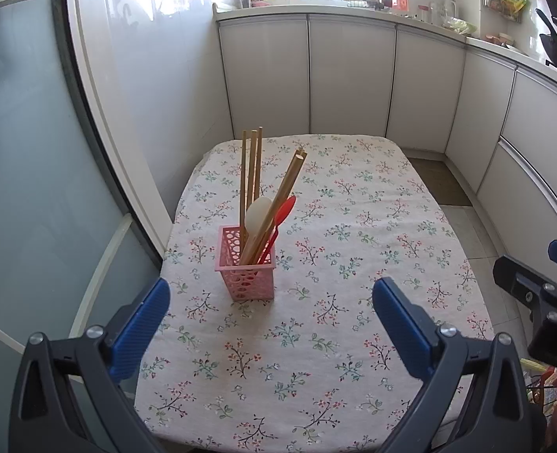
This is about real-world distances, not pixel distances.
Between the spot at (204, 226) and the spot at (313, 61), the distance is 87 centimetres.
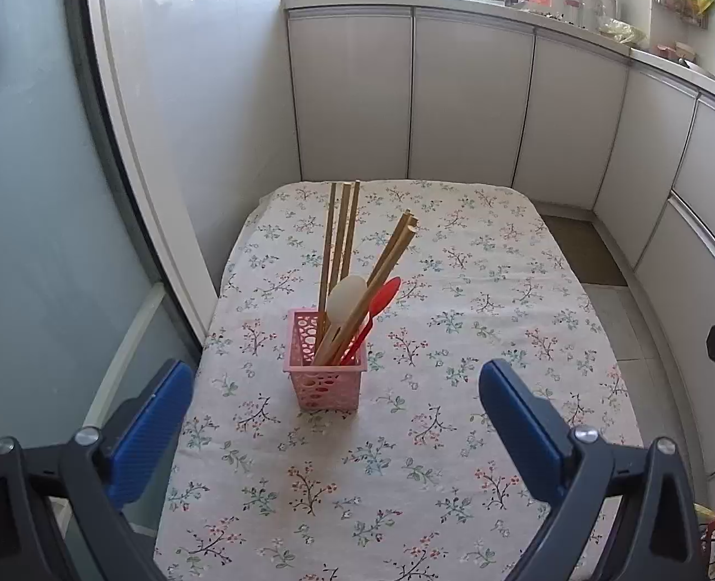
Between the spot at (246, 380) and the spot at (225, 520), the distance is 18 centimetres.
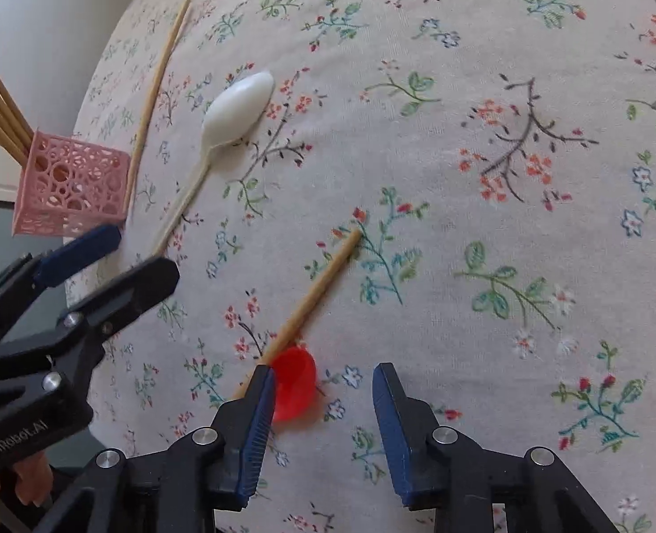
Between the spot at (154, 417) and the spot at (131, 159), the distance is 22 centimetres.
